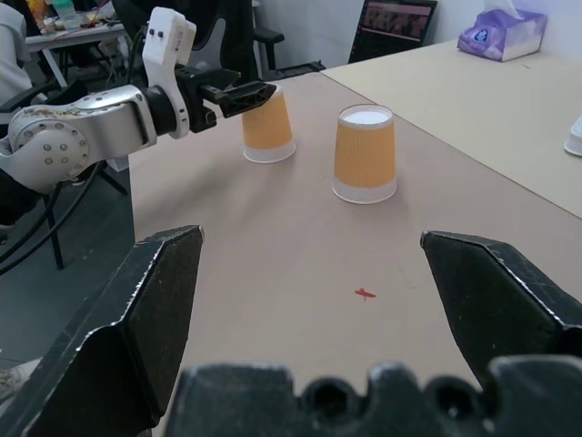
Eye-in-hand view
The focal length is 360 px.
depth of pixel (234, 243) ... 34 cm
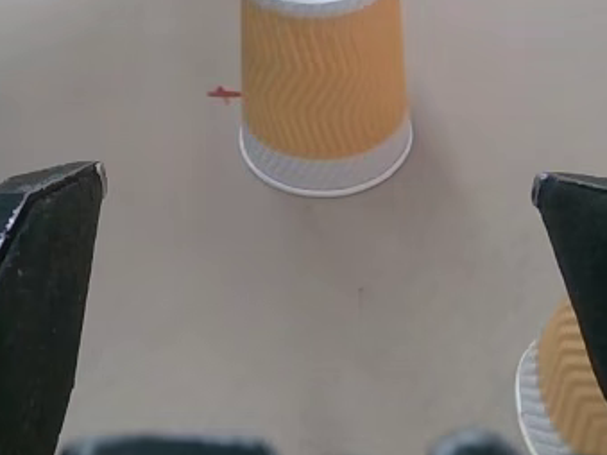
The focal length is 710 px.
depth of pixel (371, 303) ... 24 cm
